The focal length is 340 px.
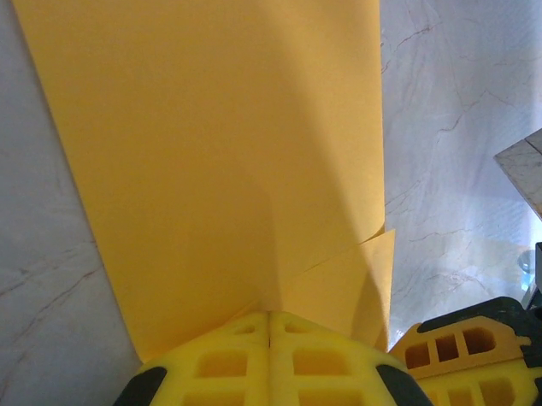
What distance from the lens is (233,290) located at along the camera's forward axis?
3.37 inches

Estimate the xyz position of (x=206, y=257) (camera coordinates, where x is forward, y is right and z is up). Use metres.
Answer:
(0.079, -0.015, -0.013)

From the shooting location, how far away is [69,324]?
0.199 feet

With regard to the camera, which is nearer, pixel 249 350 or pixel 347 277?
pixel 249 350

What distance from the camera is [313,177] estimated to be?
10.1cm

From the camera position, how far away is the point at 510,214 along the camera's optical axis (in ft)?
0.895

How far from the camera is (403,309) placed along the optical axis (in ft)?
0.518

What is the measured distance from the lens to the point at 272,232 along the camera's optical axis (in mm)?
92

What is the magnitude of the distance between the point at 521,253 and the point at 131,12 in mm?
378

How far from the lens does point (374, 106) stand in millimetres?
118

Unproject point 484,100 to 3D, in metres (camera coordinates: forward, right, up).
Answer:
(0.194, 0.123, 0.059)

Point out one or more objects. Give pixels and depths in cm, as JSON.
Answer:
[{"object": "pale marbled tabletop", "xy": [459, 126], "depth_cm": 17.4}]

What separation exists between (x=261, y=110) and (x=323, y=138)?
2.6 centimetres

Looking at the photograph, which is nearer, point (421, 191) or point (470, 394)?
point (470, 394)

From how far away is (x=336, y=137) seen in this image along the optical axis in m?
0.106

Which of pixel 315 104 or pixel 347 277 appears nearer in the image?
pixel 315 104

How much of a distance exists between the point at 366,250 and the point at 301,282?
3.5 centimetres

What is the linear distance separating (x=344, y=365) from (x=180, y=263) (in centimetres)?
4.0
